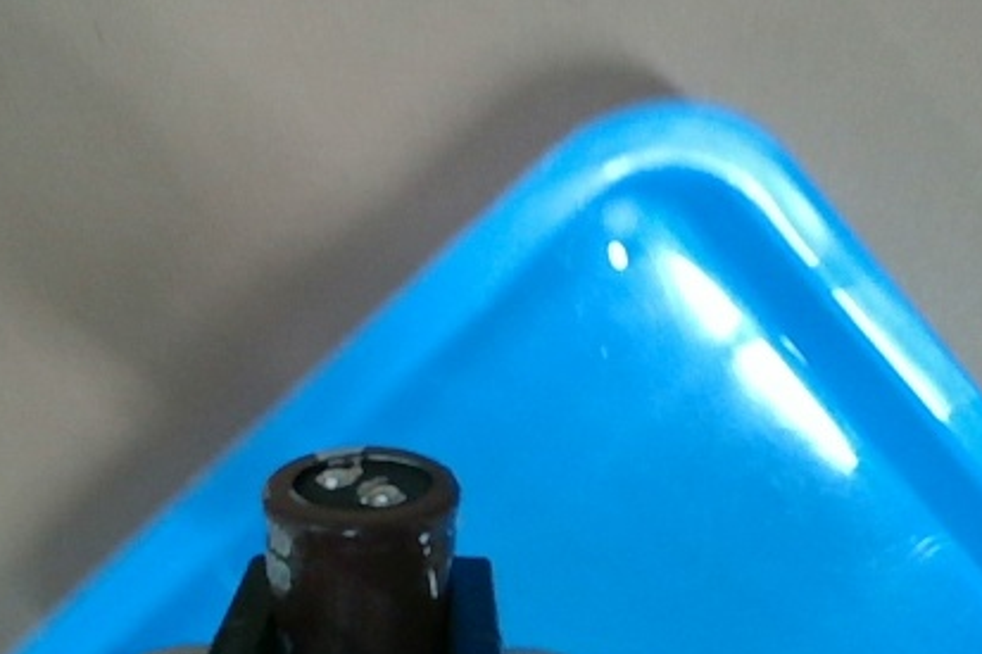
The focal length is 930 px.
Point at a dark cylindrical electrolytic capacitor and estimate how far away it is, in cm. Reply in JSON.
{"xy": [362, 517], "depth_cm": 12.8}
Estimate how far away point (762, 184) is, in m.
0.198
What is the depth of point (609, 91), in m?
0.221
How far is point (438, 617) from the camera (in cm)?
13.4
